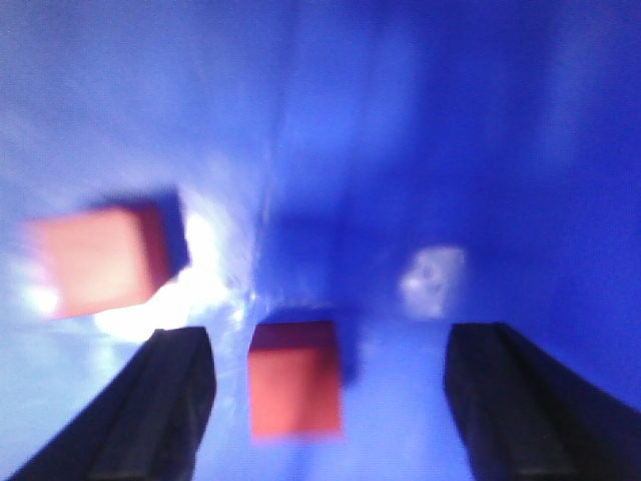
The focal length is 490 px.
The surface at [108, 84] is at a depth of 8.8 in.
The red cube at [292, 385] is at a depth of 8.0 in.
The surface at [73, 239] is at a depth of 7.5 in.
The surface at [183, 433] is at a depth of 3.6 in.
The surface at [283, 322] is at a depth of 9.5 in.
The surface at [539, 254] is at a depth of 9.5 in.
